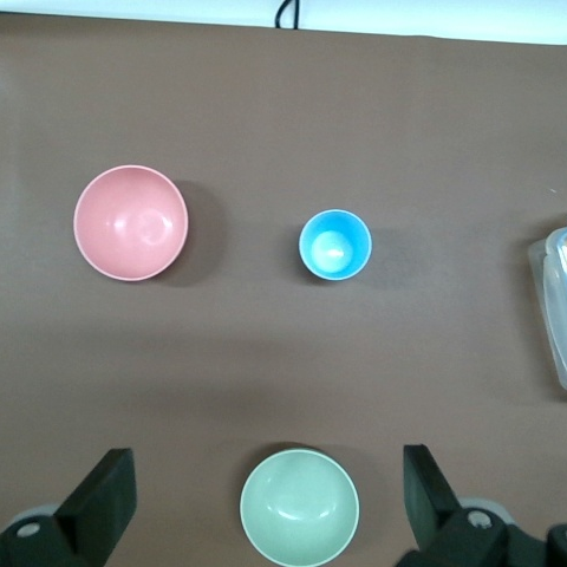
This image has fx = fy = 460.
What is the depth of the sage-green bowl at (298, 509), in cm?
53.7
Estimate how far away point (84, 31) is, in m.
0.591
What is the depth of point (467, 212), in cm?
56.6
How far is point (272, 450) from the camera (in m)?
0.570
